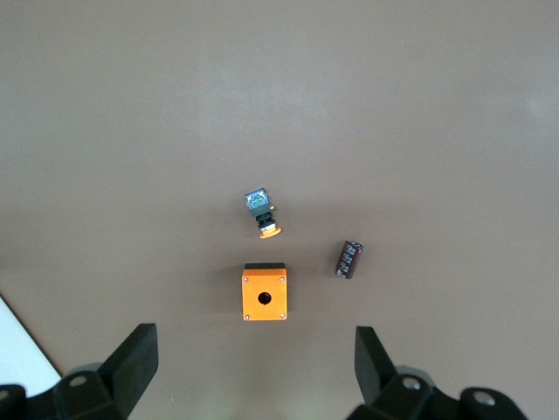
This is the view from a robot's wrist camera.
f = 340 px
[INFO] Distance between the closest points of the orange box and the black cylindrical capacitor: 9.0 centimetres
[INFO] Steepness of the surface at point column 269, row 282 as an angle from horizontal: 5°
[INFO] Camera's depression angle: 79°
